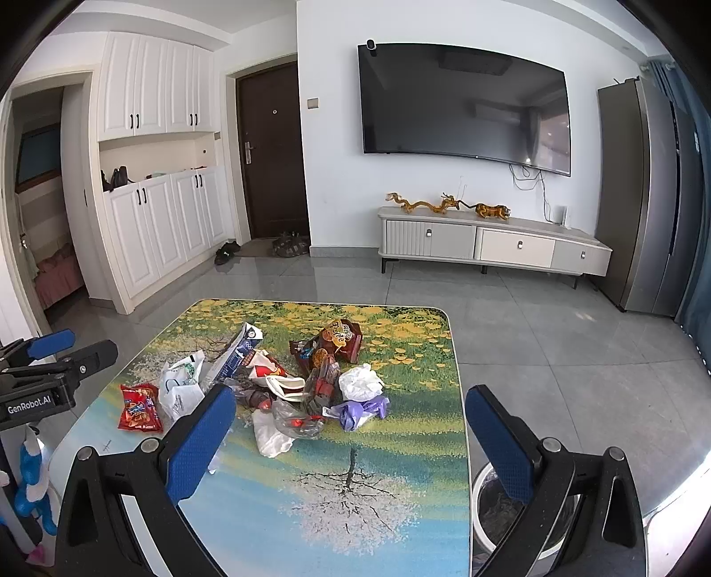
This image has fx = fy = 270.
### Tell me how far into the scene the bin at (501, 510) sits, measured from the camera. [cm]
Approximately 41.0 cm.

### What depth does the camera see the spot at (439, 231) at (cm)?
It's roughly 162.7 cm from the lens.

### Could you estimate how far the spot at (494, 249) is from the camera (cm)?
Maybe 159.4 cm.

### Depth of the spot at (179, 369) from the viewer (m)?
I'd say 0.330 m.

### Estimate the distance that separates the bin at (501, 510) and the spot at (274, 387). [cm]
Best guess: 55.8 cm.

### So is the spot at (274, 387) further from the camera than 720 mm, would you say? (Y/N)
N

